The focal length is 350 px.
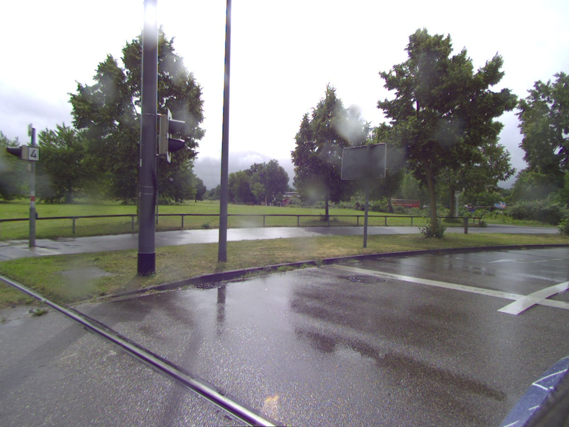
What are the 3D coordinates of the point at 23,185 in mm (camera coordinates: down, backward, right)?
(-3320, -41078, -31997)

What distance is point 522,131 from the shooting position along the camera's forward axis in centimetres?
2208

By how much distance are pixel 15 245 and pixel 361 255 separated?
1040 centimetres

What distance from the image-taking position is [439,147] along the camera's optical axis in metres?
18.7

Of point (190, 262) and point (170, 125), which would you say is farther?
point (190, 262)

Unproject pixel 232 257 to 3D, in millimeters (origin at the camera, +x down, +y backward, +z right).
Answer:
(1046, -8764, -1316)

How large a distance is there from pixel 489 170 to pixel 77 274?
28.3 metres

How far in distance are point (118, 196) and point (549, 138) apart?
42.5m

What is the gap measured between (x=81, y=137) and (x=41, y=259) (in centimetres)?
968

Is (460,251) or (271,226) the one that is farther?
(271,226)

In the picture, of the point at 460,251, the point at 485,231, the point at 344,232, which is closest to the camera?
the point at 460,251

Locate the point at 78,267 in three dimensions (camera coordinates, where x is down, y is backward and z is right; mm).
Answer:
(1138, -7453, -4508)

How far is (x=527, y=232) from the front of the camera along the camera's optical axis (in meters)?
21.8

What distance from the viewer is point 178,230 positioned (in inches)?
605

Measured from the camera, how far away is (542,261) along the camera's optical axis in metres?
10.7

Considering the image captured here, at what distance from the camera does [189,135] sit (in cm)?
1804

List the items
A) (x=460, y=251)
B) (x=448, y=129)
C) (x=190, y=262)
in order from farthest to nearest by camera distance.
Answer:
(x=448, y=129) → (x=460, y=251) → (x=190, y=262)

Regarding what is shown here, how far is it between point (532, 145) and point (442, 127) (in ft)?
26.8

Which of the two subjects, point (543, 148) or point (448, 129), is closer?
point (448, 129)

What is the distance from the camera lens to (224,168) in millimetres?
8364

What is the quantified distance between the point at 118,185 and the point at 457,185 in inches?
1381

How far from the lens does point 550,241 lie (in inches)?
645

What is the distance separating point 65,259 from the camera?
319 inches
